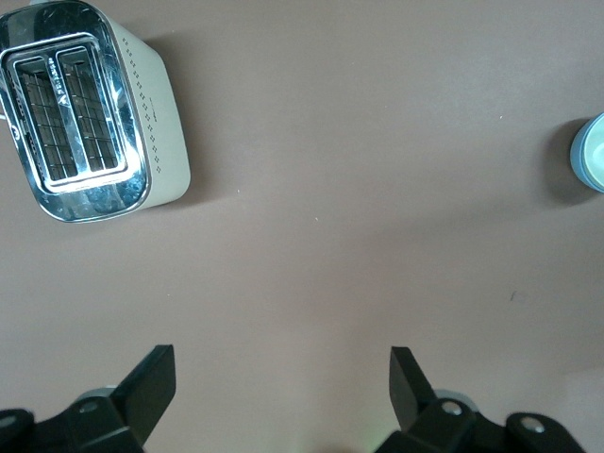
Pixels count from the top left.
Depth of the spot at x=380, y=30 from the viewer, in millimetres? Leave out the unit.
571
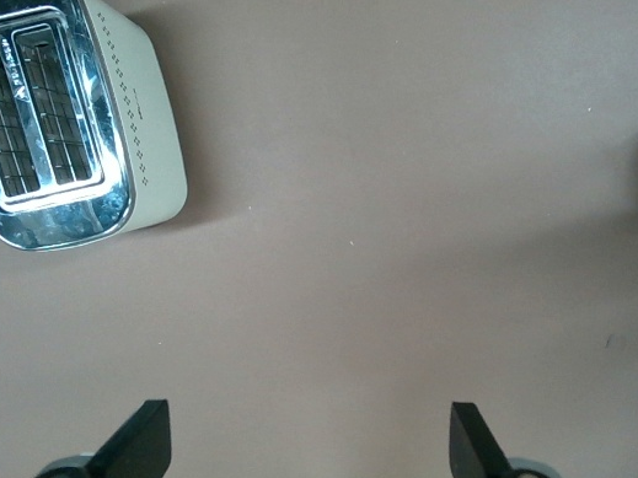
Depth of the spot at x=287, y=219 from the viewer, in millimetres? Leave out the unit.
625
